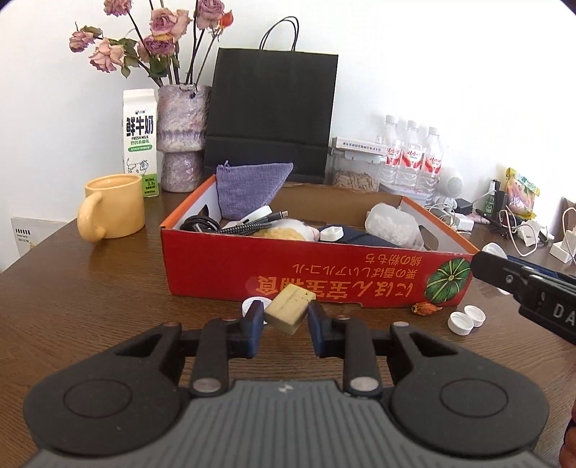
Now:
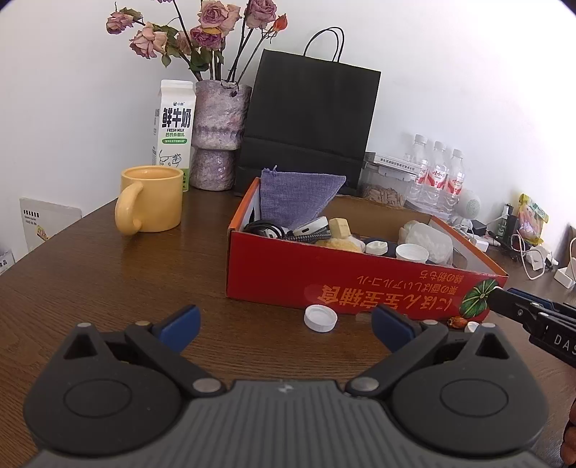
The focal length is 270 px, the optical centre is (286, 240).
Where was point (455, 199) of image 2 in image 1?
[436, 178]
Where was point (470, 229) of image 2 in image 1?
[454, 209]
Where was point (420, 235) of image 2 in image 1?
[381, 218]
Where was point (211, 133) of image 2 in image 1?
[175, 136]
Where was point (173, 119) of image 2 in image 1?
[136, 127]
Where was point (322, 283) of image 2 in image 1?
[258, 274]
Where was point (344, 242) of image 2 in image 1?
[284, 230]
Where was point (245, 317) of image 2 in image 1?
[185, 312]
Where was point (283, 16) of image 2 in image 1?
[229, 13]
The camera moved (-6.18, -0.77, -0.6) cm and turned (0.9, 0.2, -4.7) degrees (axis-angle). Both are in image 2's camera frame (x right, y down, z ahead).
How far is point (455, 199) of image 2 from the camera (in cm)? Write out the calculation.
In image 1: (436, 178)
Lens distortion: too large to triangulate
Depth ≈ 61.9 cm
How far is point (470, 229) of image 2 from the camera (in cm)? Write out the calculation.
In image 1: (454, 209)
Lens distortion: too large to triangulate
Depth ≈ 65.1 cm
